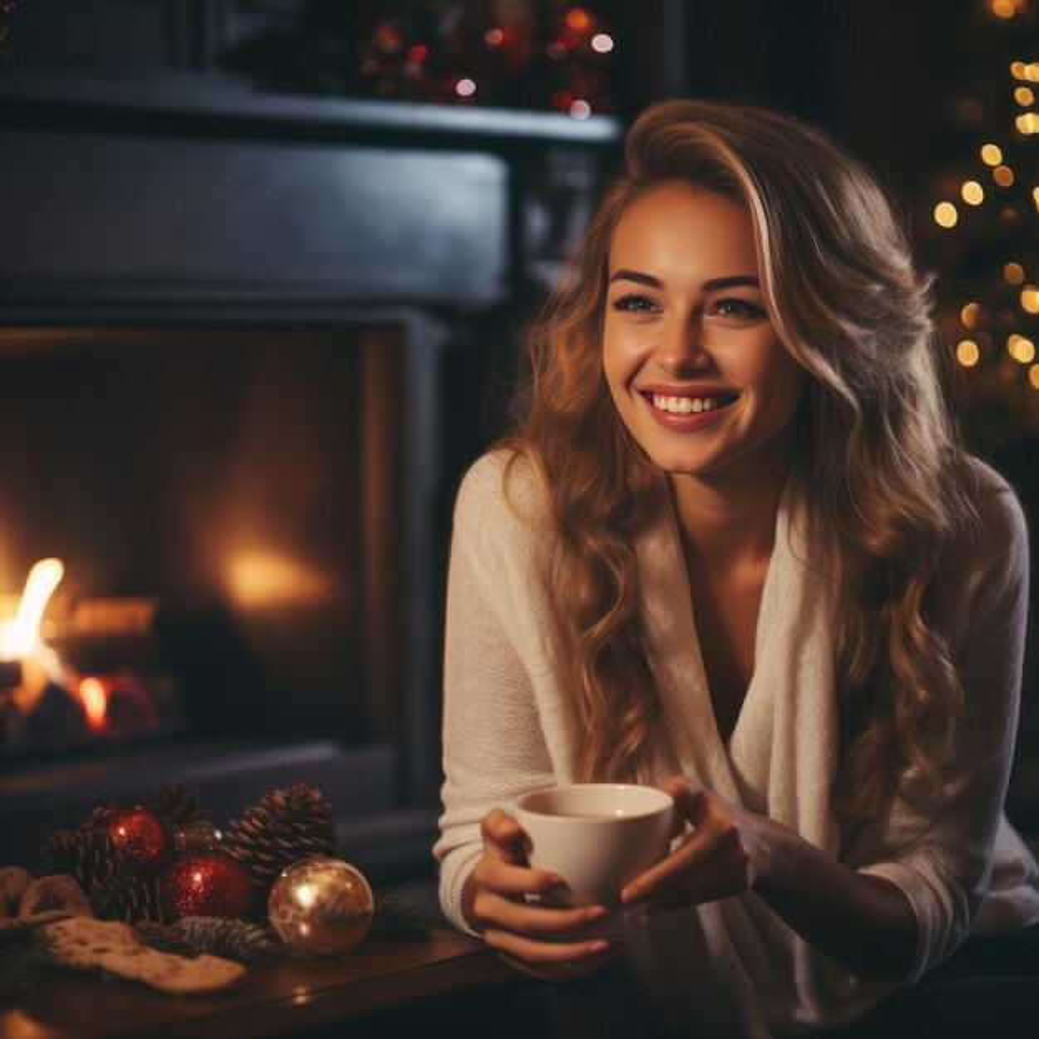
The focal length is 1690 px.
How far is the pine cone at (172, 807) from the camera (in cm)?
143.9
